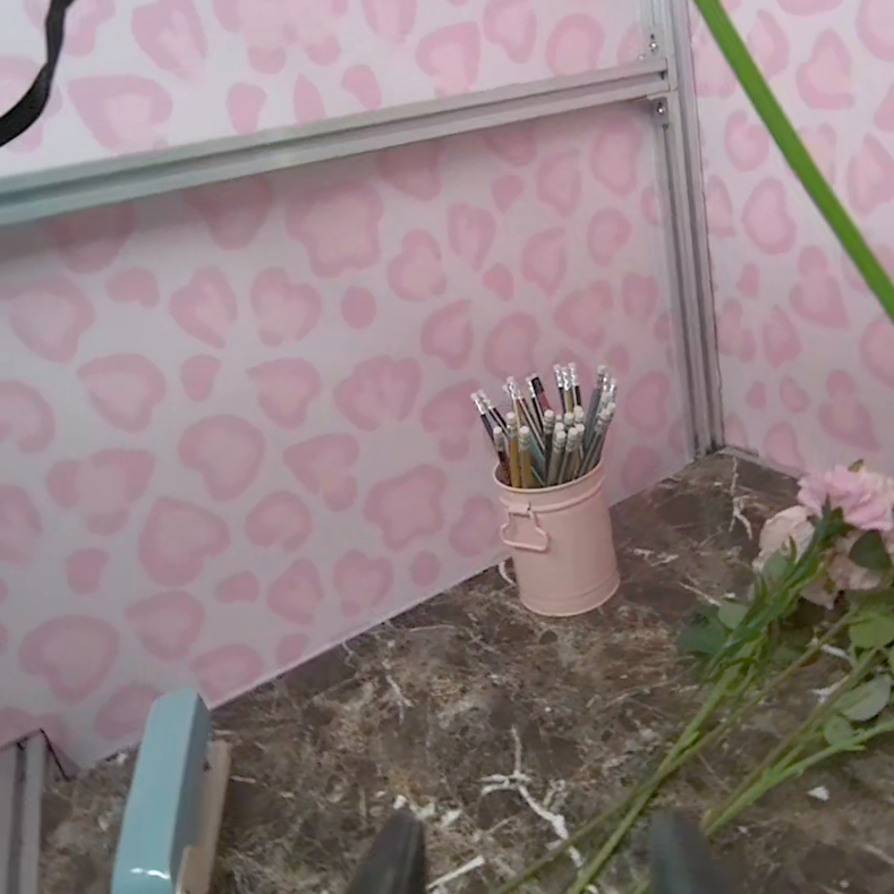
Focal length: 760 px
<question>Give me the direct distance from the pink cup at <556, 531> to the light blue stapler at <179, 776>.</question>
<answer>Estimated: 30.5 cm.</answer>
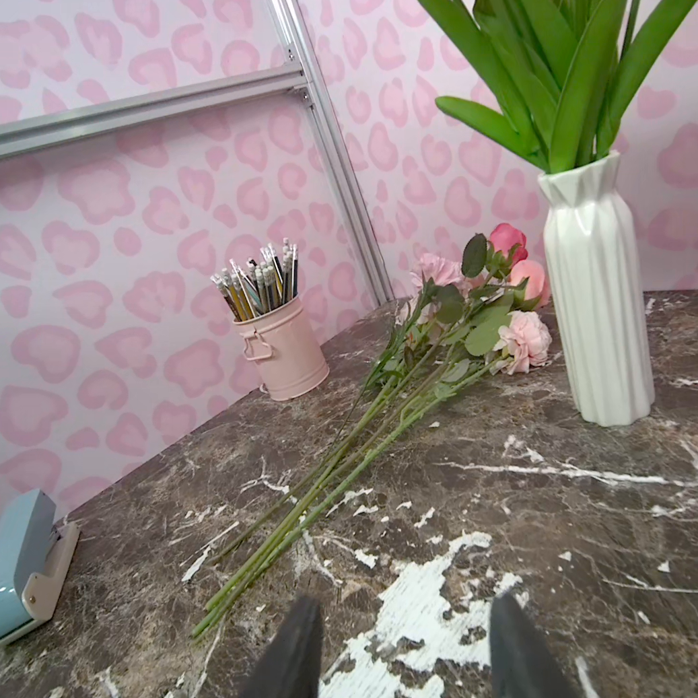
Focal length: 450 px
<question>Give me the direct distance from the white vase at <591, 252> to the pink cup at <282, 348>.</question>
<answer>Estimated: 41.1 cm.</answer>
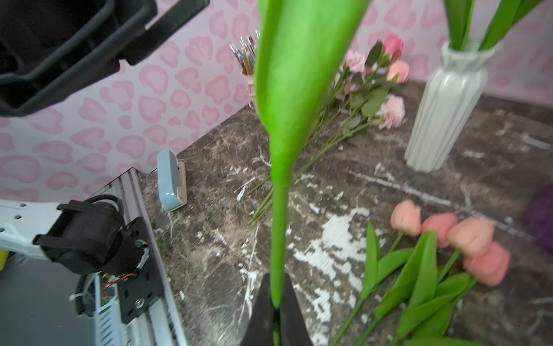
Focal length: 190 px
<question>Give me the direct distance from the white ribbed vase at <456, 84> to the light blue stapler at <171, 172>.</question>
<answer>Estimated: 51.6 cm.</answer>
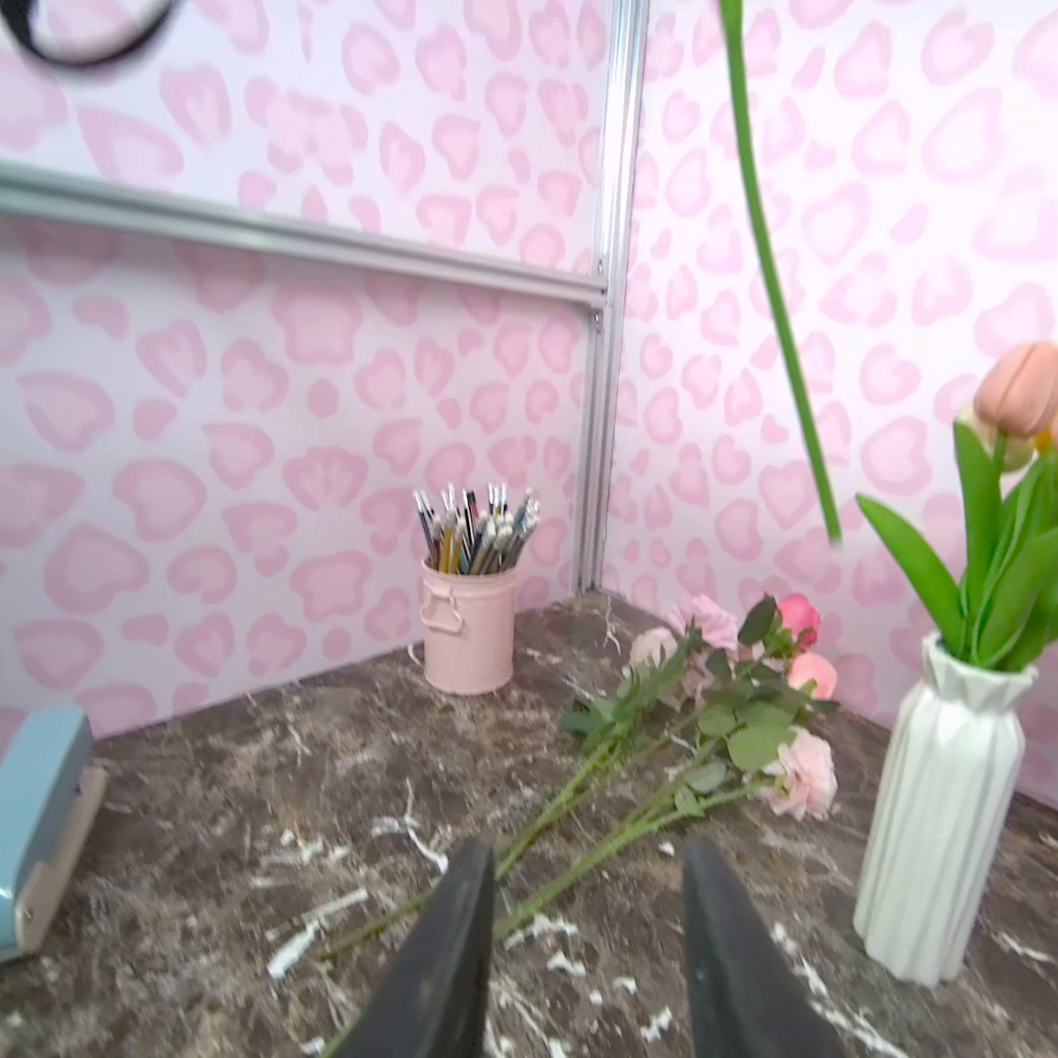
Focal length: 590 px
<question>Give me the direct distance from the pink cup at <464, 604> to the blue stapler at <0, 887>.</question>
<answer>Estimated: 33.1 cm.</answer>
